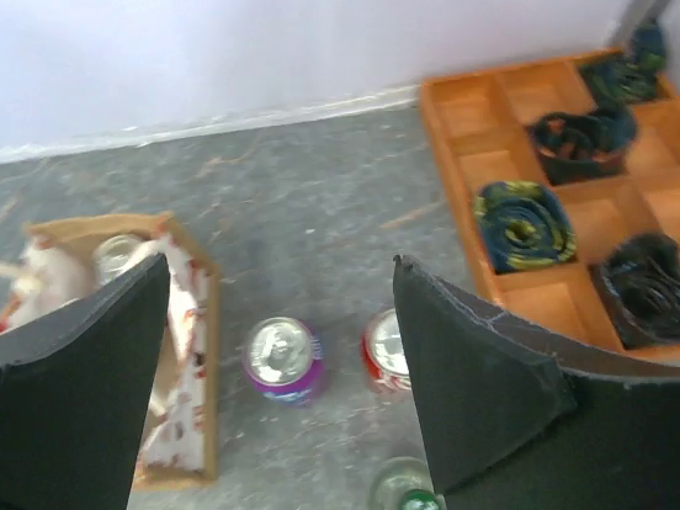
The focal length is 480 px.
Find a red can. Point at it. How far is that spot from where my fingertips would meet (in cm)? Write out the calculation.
Where the fingertips would meet: at (279, 270), depth ≈ 14.9 cm
Red can: at (387, 350), depth ≈ 37.0 cm
Forward = object depth - fingertip depth = 37.0 - 14.9 = 22.1 cm
Right of the fingertips ≈ 8.0 cm
Down from the fingertips ≈ 8.7 cm
Straight-line distance = √(forward² + right² + down²) = √(22.1² + 8.0² + 8.7²) = 25.1 cm
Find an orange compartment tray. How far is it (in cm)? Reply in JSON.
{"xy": [471, 106], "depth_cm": 59.8}
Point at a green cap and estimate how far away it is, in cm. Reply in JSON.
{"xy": [409, 489], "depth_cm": 42.0}
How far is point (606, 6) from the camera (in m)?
0.541
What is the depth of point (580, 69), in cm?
55.5
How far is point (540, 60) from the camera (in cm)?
56.9
